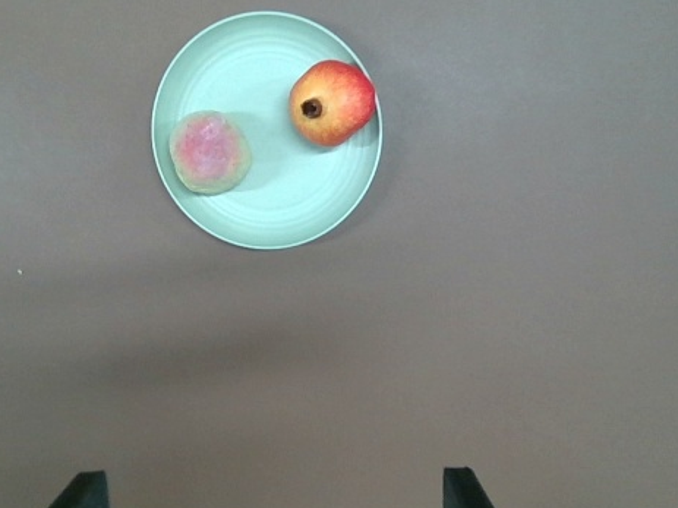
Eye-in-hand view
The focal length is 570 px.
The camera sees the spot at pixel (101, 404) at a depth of sixty-two centimetres.
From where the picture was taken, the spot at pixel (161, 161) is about fifty-six centimetres away.
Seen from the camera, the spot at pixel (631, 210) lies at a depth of fifty-eight centimetres.
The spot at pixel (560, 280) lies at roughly fifty-nine centimetres from the camera.
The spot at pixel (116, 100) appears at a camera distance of fifty-seven centimetres.
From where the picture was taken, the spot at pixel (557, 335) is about sixty centimetres away.
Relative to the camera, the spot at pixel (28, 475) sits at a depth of sixty-four centimetres.
